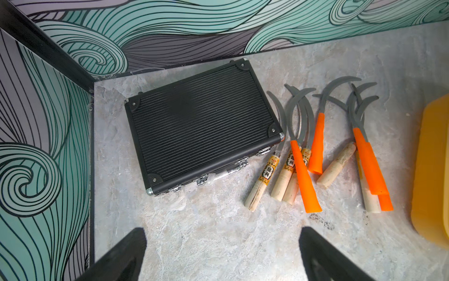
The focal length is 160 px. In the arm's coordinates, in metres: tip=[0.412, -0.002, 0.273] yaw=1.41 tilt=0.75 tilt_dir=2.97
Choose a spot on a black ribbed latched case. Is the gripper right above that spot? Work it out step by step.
Black ribbed latched case: pixel (203, 122)
Spot straight below the gripper: (221, 202)
Gap right in the image ≈ -0.036 m
Gap up in the image ≈ 0.153 m
Image right, in the arm's axes = (cos(yaw), sin(yaw)) = (cos(1.41), sin(1.41)) = (0.160, 0.987)
Image up, in the arm's axes = (-sin(yaw), cos(yaw)) = (-0.987, 0.160)
Move = gap right × image right + gap up × image up = -0.036 × (0.160, 0.987) + 0.153 × (-0.987, 0.160) = (-0.157, -0.011) m
New position = tip + move = (0.412, -0.002) + (-0.157, -0.011) = (0.255, -0.013) m
Length of the move = √((-0.157)² + (-0.011)²) = 0.157 m
Lined up (within 0.02 m)? 0.157 ≥ 0.02, so no
